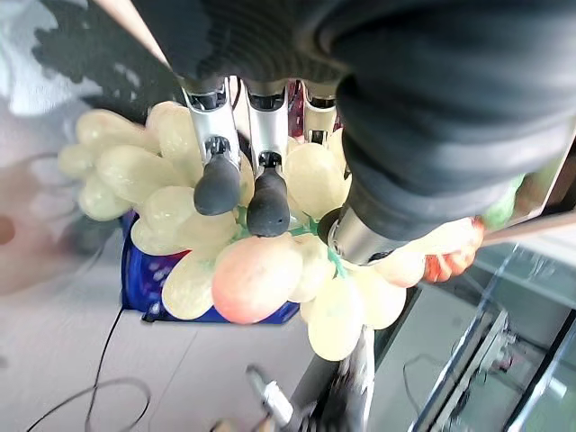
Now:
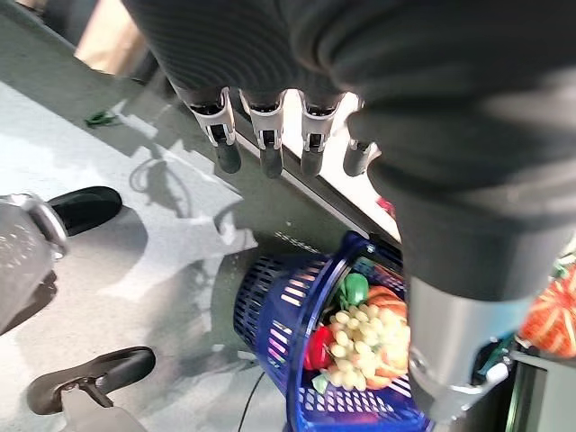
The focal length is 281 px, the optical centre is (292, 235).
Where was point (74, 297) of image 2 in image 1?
out of view
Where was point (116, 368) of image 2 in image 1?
out of view
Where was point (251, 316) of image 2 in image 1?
hidden
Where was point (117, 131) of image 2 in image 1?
out of view
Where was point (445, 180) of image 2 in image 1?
on the gripper
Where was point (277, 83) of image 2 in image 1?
on the gripper
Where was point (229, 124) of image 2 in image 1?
moved
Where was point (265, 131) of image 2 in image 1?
moved
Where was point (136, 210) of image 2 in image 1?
out of view
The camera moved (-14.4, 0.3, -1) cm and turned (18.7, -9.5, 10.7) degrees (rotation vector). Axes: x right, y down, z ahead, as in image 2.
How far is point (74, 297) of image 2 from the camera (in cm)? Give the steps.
Same point in image 1: out of view, so can't triangulate
Depth by eye ≈ 52.1 cm
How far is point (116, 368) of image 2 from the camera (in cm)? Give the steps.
Same point in image 1: out of view, so can't triangulate
Depth by eye ≈ 52.2 cm
